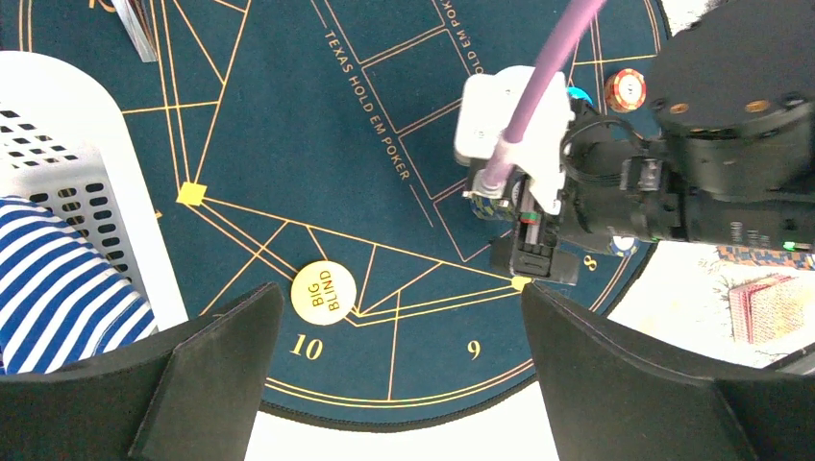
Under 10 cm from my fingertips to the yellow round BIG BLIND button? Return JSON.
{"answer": false}

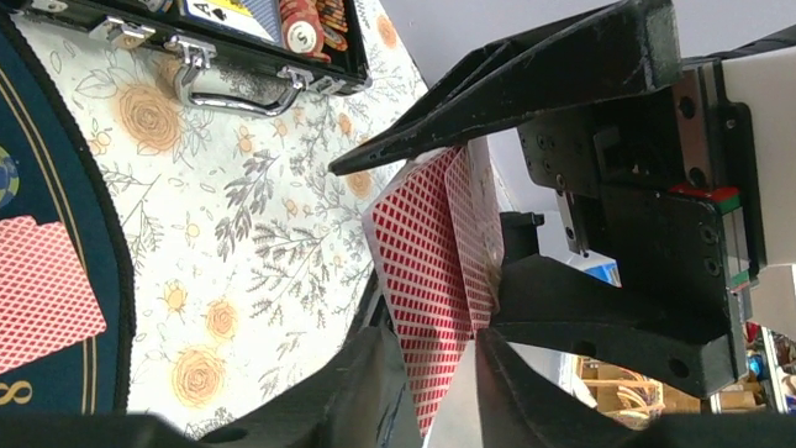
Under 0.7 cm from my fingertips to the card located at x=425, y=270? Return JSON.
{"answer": false}

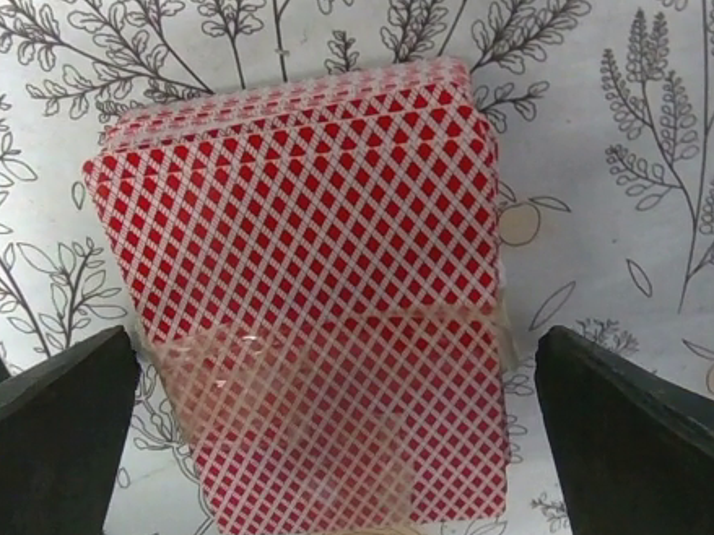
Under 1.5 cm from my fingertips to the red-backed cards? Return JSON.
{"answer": false}

